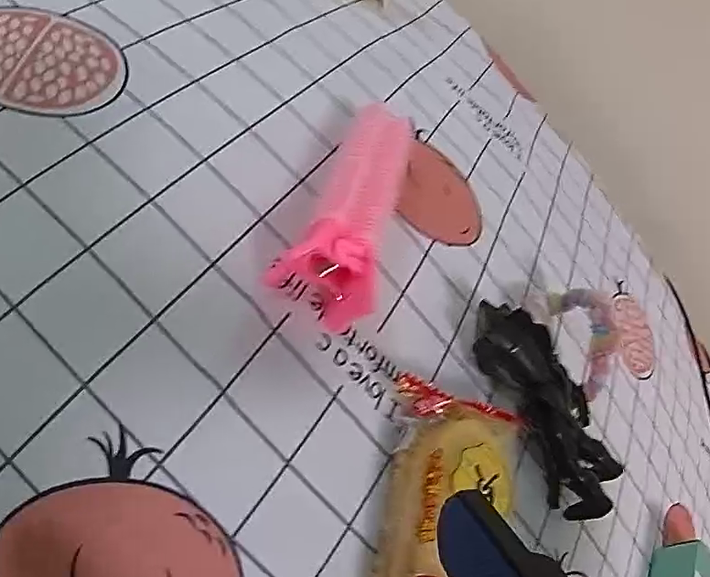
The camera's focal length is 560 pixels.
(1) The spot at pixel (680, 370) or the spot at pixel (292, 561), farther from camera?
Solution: The spot at pixel (680, 370)
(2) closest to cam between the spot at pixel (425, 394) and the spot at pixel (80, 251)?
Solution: The spot at pixel (80, 251)
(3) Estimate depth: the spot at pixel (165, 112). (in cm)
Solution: 19.2 centimetres
